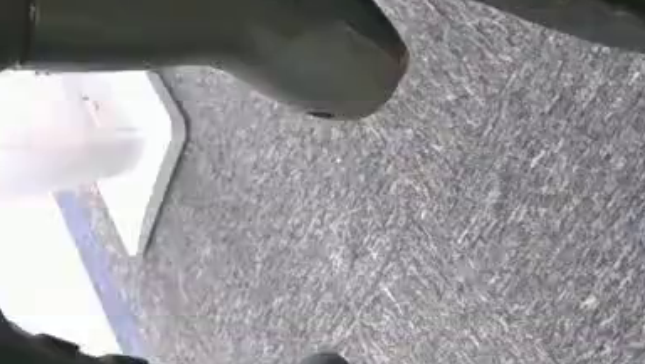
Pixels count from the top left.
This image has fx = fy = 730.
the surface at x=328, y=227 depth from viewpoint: 1.35 m
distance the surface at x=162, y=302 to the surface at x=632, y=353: 1.39 m
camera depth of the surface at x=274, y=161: 1.51 m
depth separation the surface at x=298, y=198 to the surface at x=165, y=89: 0.49 m
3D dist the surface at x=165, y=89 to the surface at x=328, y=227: 0.77 m
